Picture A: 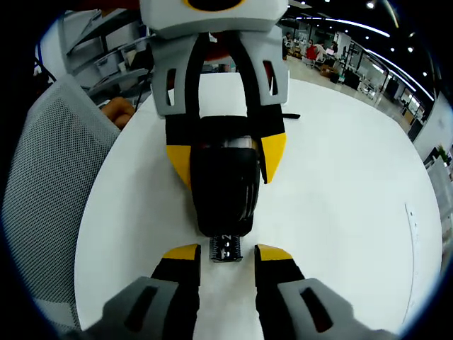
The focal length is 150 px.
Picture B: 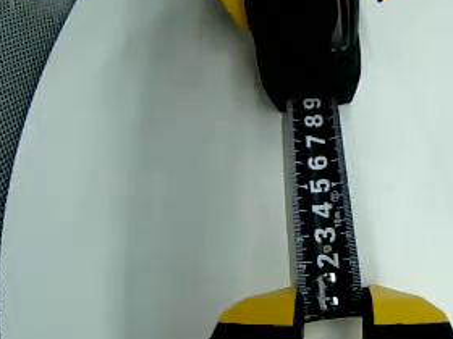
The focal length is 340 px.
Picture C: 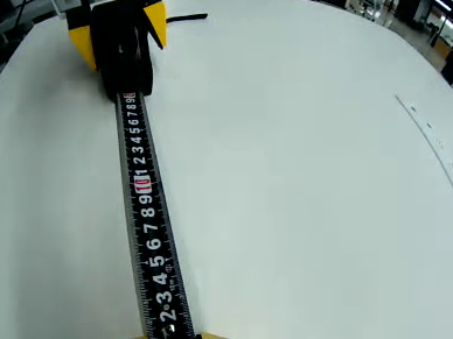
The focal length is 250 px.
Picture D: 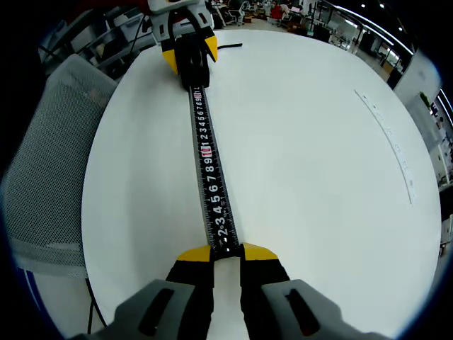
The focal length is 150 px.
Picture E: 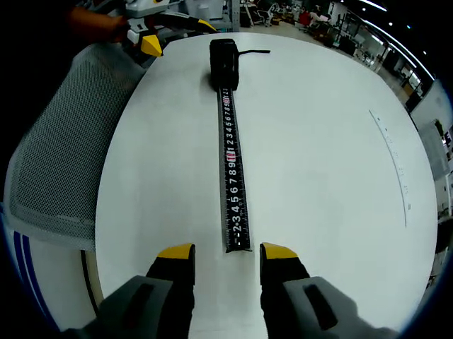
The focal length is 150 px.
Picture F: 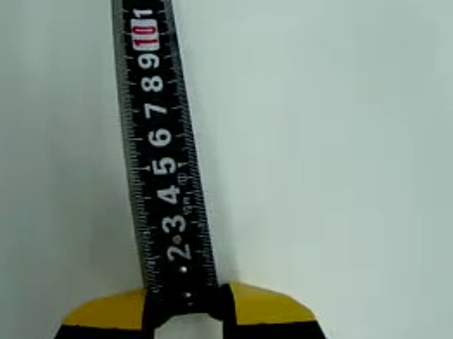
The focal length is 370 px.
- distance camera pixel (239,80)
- 13.8 cm
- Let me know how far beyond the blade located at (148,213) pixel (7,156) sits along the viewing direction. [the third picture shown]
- 2.2 cm
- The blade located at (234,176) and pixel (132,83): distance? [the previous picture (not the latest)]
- 35.9 cm
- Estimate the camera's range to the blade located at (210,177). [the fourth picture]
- 14.0 cm
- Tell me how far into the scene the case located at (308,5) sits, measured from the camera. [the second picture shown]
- 10.7 cm
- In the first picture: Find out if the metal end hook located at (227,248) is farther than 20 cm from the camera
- No
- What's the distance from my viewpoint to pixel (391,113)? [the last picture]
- 14.1 cm
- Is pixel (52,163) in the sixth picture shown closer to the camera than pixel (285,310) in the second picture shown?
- No
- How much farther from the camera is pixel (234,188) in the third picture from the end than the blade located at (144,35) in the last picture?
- 2.3 cm
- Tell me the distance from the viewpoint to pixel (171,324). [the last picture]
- 12.9 cm
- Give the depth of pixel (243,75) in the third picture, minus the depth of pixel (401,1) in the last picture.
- 9.9 cm
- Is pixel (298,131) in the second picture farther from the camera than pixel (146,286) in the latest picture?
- Yes
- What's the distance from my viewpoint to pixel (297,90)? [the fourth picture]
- 20.0 cm
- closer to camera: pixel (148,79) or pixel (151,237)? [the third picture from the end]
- Pixel (151,237)
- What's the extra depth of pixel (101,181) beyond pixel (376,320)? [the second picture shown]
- 10.2 cm
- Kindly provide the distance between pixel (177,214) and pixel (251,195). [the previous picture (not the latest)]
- 8.5 cm
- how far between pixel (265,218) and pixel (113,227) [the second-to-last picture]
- 20.0 cm
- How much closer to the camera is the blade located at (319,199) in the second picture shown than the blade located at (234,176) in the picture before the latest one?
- 3.1 cm
